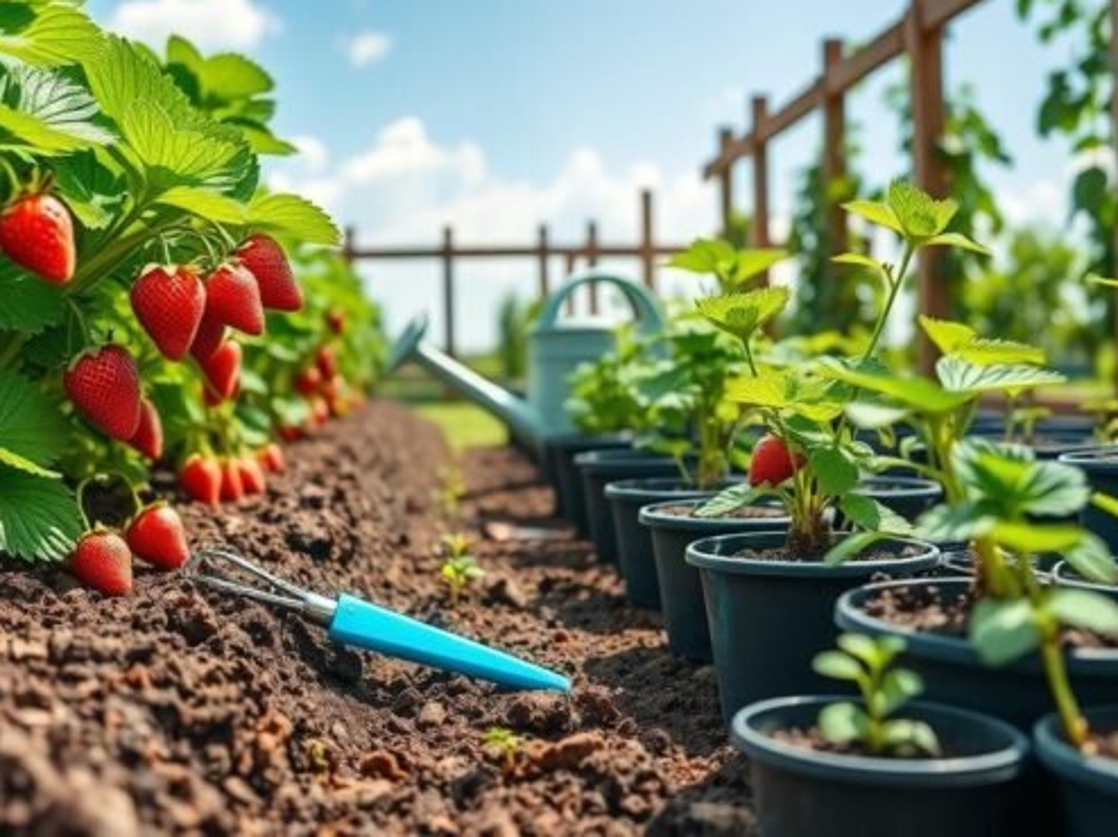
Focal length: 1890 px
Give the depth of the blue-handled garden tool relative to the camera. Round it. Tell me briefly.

That's 98 centimeters.

